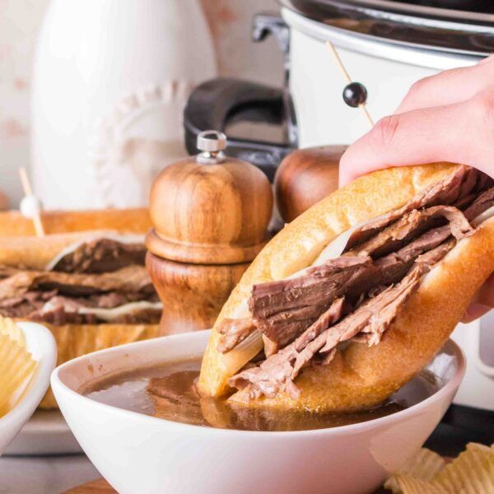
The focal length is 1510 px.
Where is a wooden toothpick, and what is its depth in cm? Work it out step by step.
Position in the image: (349, 81)
Edges: (328, 41), (373, 126)
Apparent size = √((373 - 328)² + (126 - 41)²) = 96 px
Physical size ≈ 4.3 cm
Distance from the camera = focal length · physical size / apparent size = 1510 · 4.3 / 96 = 67.6 cm
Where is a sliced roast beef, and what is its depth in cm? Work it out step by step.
Position in the image: (346, 275)
Edges: (220, 349), (462, 213)
Apparent size = √((462 - 220)² + (349 - 213)²) = 278 px
Physical size ≈ 10.4 cm
Distance from the camera = focal length · physical size / apparent size = 1510 · 10.4 / 278 = 56.5 cm
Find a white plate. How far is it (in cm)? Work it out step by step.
Position in the image: (44, 436)
Edges: (6, 448), (71, 432)
Apparent size = √((71 - 6)² + (448 - 432)²) = 67 px
Physical size ≈ 2.9 cm
Distance from the camera = focal length · physical size / apparent size = 1510 · 2.9 / 67 = 65.4 cm
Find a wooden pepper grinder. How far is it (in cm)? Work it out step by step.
Position in the image: (203, 231)
Edges: (179, 332), (225, 136)
Apparent size = √((225 - 179)² + (332 - 136)²) = 201 px
Physical size ≈ 9.0 cm
Distance from the camera = focal length · physical size / apparent size = 1510 · 9.0 / 201 = 67.6 cm
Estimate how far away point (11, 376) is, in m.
0.60
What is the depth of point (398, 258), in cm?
57.7
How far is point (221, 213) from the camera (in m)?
0.67
